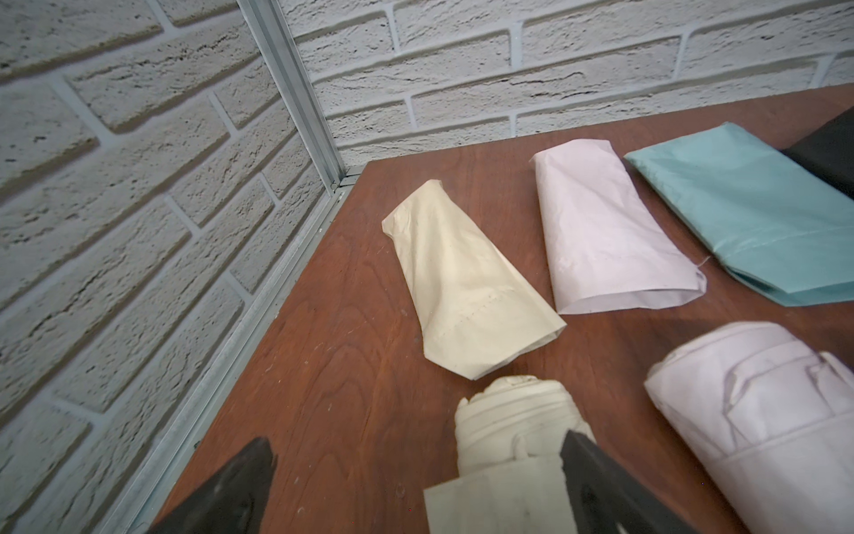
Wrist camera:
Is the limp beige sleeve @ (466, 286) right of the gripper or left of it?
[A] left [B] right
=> [B] right
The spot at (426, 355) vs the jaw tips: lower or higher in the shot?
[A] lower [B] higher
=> [B] higher
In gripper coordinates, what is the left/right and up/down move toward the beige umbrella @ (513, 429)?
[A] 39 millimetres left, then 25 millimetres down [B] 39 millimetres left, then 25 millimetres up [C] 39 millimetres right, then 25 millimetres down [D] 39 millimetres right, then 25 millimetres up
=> [C] 39 millimetres right, then 25 millimetres down
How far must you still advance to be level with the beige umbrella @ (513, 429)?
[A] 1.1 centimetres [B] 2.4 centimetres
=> [B] 2.4 centimetres
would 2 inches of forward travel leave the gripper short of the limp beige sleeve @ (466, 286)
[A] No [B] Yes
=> [B] Yes
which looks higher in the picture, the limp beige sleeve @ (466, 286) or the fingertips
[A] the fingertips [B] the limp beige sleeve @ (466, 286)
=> [B] the limp beige sleeve @ (466, 286)
